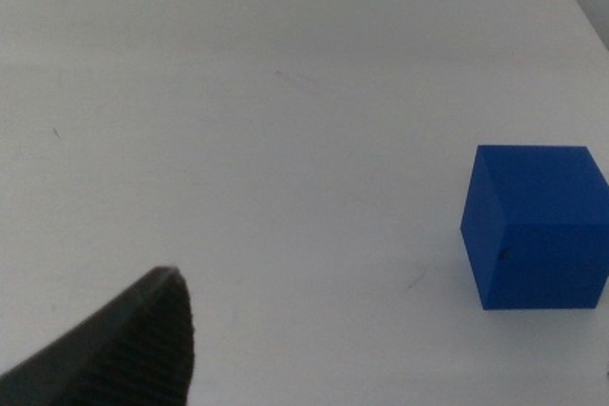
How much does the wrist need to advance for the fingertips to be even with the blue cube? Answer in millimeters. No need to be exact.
141 mm forward.

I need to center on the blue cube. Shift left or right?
Right, no doubt.

